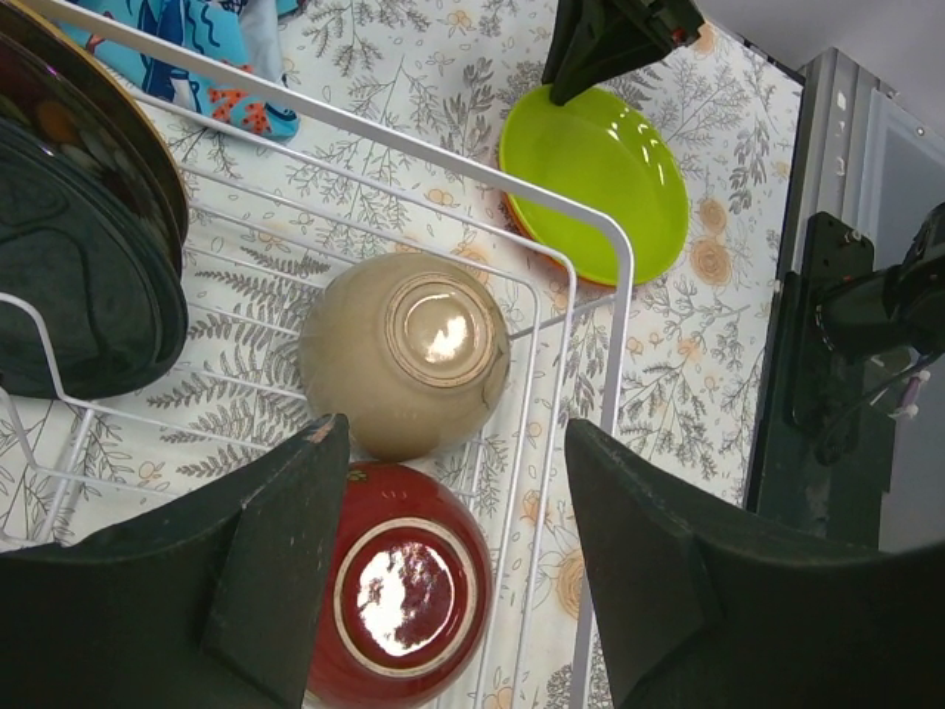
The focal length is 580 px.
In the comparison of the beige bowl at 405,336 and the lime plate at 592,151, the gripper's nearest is the beige bowl.
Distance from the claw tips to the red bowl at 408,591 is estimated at 4.3 inches.
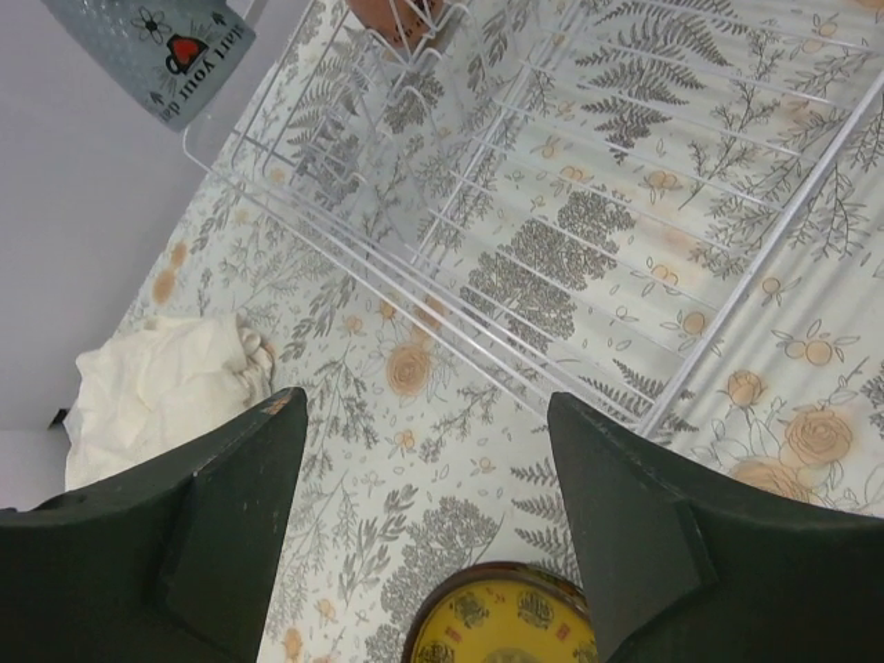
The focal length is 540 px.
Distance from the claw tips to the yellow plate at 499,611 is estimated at 9.2 inches.
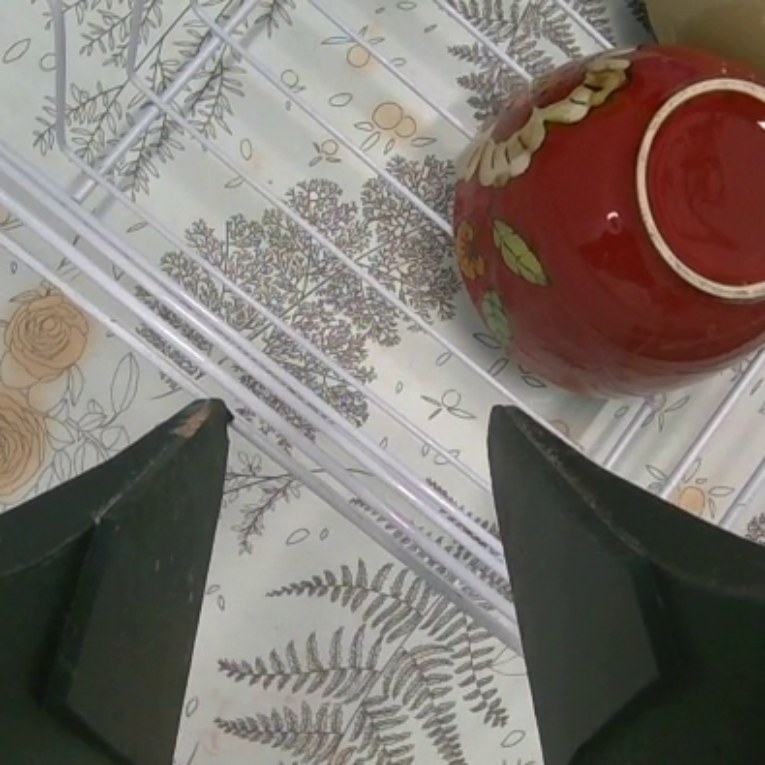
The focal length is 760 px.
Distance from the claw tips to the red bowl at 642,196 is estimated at 3.9 inches.
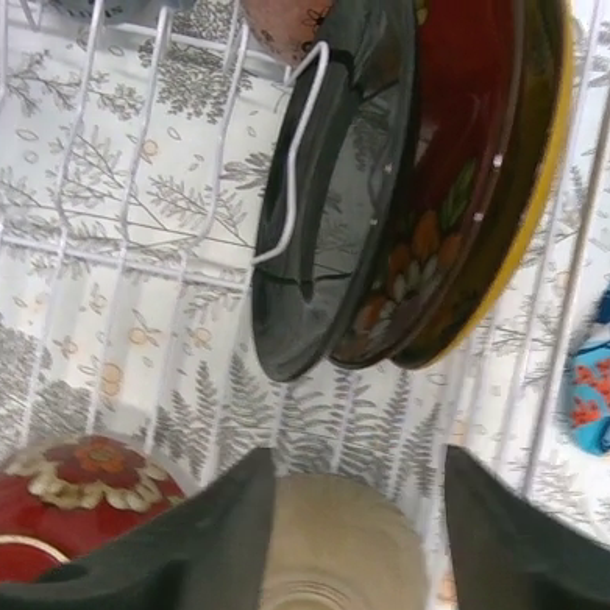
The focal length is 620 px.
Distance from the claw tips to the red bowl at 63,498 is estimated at 6.2 inches.
